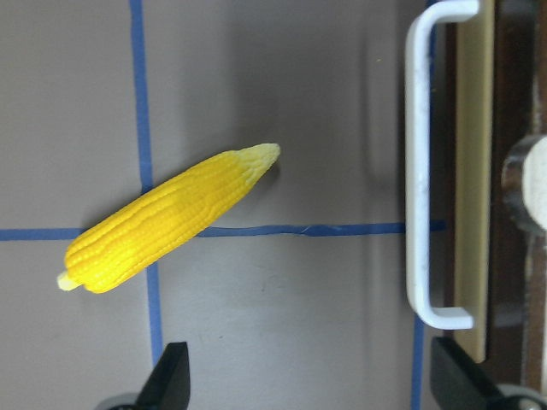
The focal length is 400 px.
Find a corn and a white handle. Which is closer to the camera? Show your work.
Corn: pixel (111, 252), depth ≈ 28.5 cm
White handle: pixel (416, 271), depth ≈ 21.8 cm
Depths: 21.8 < 28.5
Closer to the camera: white handle
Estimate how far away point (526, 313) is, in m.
0.212
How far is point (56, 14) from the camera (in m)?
0.304
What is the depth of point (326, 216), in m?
0.352
